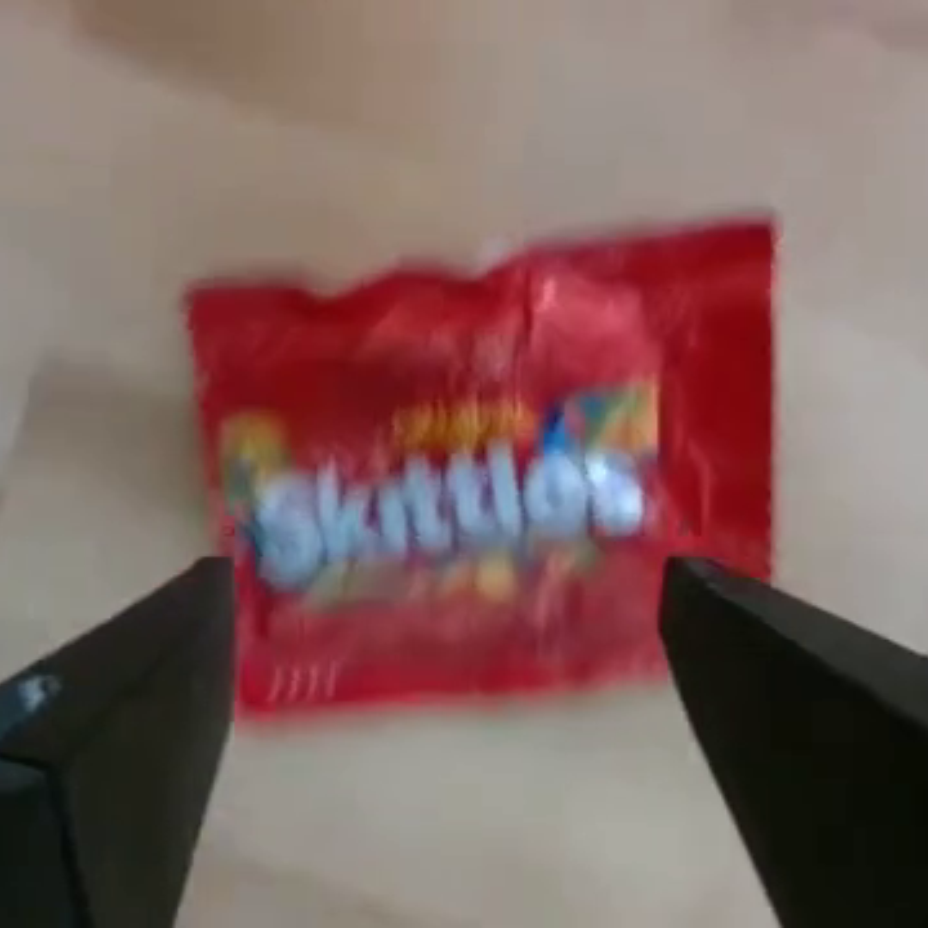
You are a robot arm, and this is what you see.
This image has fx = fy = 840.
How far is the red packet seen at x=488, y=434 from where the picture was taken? Around 0.128 m
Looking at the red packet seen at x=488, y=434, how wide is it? Around 0.086 m
